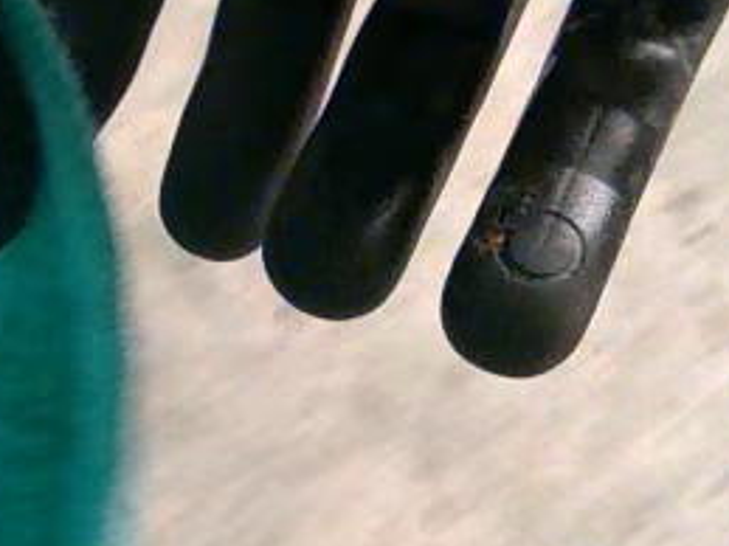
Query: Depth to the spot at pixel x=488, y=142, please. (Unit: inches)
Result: about 27.0 in
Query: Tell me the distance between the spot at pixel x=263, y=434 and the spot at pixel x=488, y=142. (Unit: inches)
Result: about 8.7 in
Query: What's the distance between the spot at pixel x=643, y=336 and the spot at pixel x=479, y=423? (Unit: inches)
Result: about 4.6 in
